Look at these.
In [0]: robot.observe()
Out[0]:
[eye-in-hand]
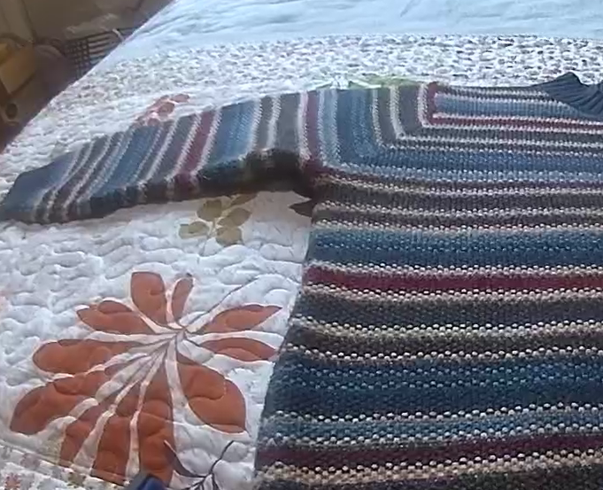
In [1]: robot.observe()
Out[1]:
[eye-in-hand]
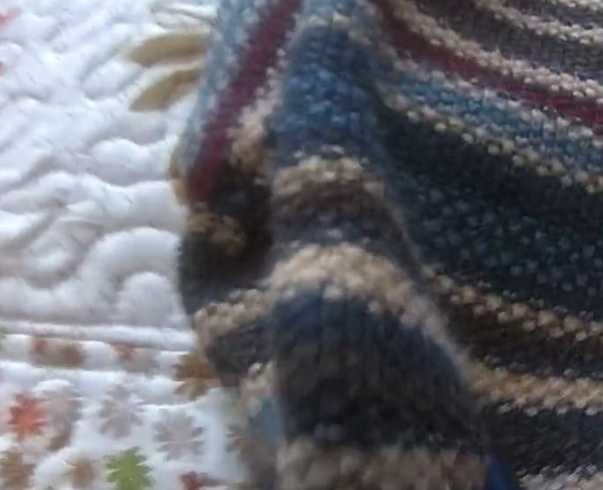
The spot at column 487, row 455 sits 96 millimeters from the camera.
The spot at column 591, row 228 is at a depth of 121 millimeters.
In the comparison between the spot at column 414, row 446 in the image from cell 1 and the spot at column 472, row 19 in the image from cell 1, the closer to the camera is the spot at column 414, row 446 in the image from cell 1.
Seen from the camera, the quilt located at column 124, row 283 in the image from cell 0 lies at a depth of 392 millimeters.
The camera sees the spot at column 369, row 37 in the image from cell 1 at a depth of 124 millimeters.
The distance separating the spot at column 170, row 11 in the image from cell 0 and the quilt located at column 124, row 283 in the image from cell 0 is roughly 788 millimeters.
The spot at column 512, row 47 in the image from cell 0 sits 598 millimeters from the camera.
